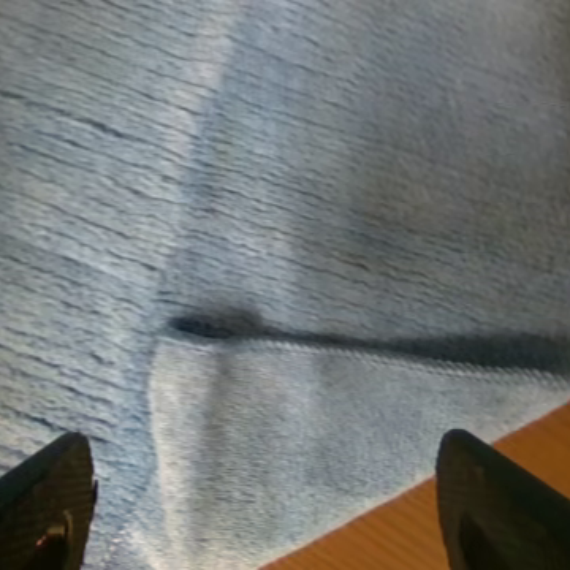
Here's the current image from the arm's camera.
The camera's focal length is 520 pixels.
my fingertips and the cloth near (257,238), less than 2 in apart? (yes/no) No
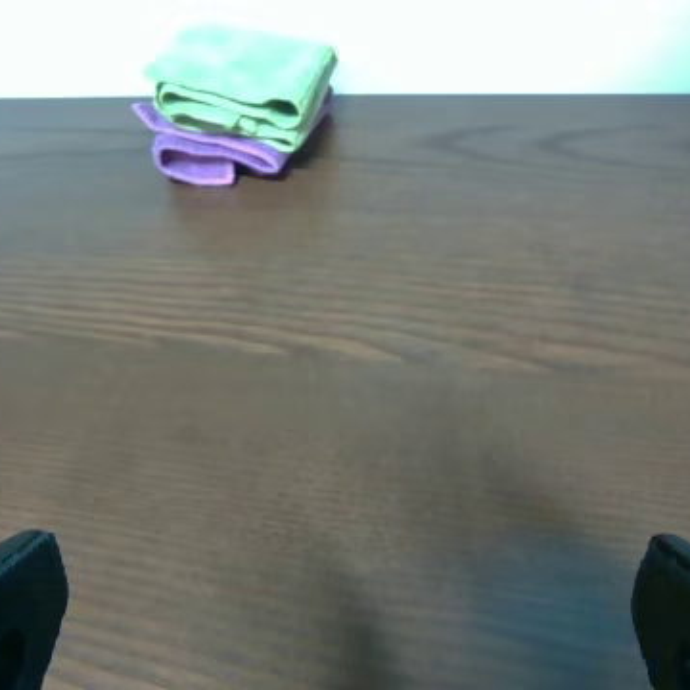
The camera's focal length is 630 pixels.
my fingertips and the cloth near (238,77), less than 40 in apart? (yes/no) Yes
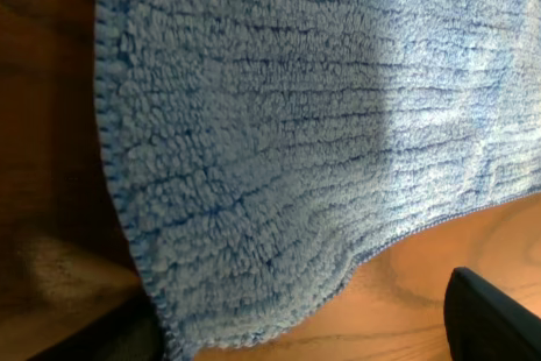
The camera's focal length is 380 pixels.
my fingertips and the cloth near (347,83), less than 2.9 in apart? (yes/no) Yes
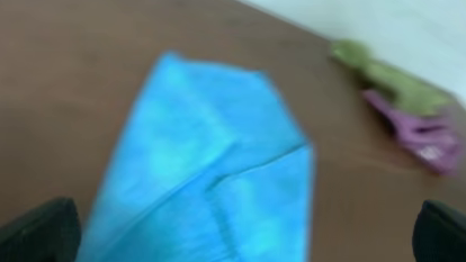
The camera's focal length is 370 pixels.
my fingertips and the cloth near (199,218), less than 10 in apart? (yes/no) Yes
